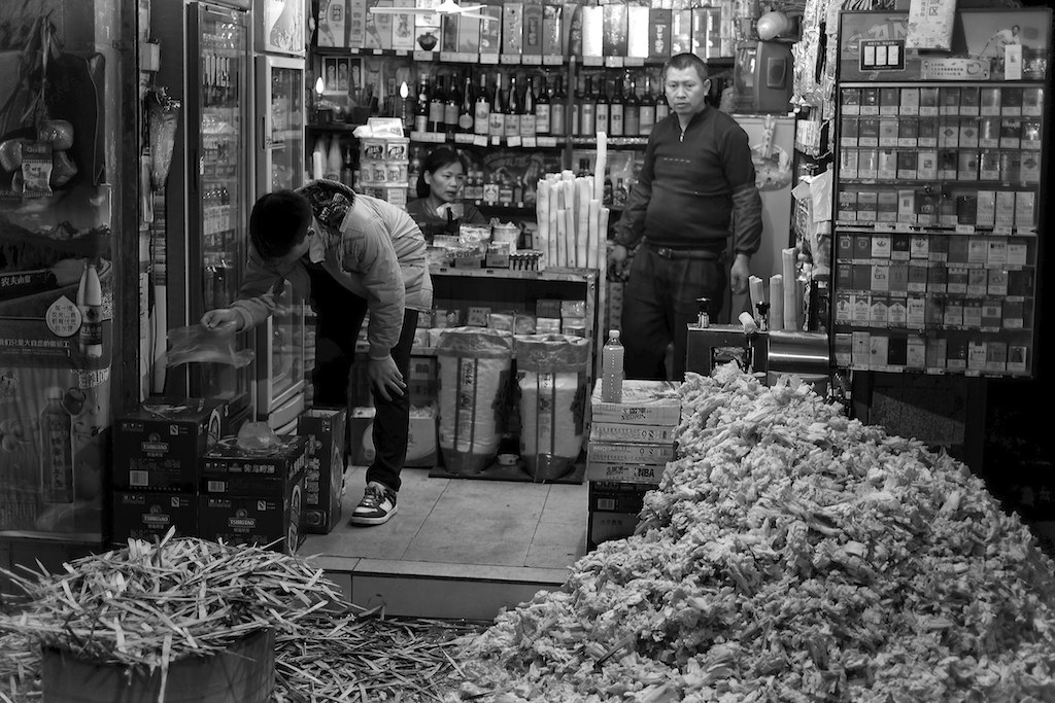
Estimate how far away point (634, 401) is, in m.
5.414
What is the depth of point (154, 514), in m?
5.441
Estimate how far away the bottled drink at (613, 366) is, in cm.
553.1
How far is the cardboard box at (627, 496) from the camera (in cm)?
542.6
